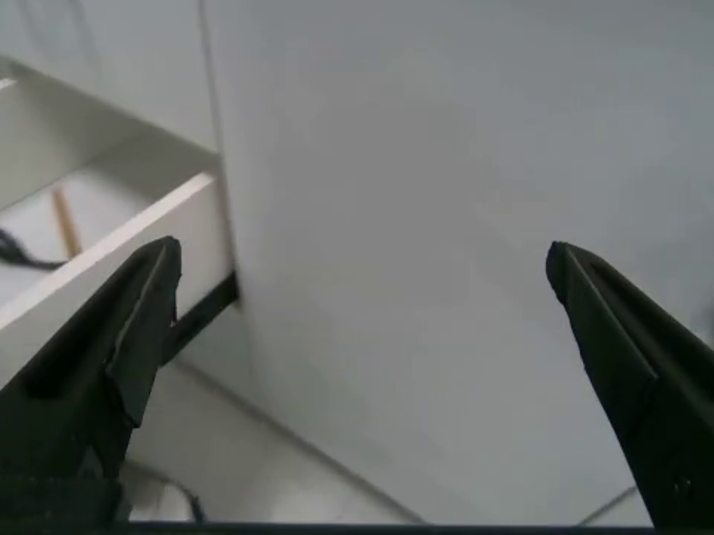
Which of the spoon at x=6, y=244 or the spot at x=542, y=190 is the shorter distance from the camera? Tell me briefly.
Closer: the spot at x=542, y=190

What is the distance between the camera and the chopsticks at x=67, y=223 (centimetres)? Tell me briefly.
Depth: 55.4 centimetres.

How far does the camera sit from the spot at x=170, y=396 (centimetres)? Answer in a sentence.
It's roughly 84.5 centimetres from the lens.

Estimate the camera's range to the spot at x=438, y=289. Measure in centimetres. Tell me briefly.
Maybe 35.6 centimetres.

